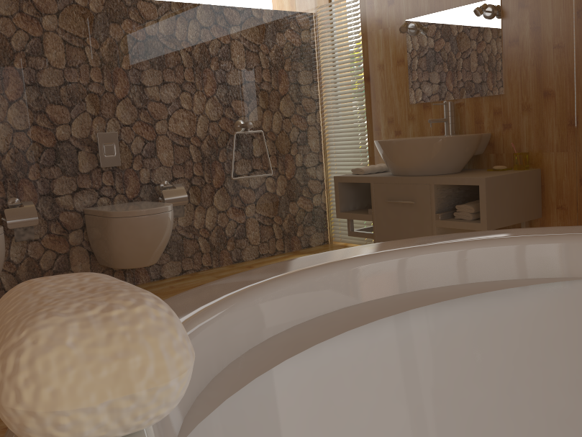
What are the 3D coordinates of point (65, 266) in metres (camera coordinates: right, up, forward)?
(-1.27, -0.27, 3.67)

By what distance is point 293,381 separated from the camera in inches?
26.8

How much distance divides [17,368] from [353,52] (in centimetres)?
431

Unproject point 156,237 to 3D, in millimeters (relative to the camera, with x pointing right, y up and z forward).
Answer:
(-725, -101, 3483)

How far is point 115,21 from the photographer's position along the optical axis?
3.76 metres

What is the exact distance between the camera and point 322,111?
4.73 meters

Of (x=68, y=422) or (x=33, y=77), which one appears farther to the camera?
(x=33, y=77)

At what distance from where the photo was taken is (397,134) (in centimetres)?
418

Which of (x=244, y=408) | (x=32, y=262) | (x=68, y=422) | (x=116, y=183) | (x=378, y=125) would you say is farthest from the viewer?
(x=378, y=125)

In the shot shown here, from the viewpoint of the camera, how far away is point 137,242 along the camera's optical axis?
11.3 feet

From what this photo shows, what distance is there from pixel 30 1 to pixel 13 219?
1174 mm

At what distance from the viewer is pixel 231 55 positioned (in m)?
4.24

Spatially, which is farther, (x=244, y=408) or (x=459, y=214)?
(x=459, y=214)

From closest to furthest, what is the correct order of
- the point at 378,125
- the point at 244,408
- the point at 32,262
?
the point at 244,408, the point at 32,262, the point at 378,125

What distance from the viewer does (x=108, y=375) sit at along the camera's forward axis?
1.02 ft

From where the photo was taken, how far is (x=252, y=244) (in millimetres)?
4427

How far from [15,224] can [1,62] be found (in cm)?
85

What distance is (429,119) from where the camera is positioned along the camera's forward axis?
3.94m

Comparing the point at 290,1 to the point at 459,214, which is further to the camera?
the point at 290,1

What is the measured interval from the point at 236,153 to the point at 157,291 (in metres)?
1.11

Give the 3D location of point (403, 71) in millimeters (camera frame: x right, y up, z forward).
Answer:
(724, 941, 4060)

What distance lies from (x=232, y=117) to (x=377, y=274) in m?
3.60

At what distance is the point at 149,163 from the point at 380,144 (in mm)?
1411
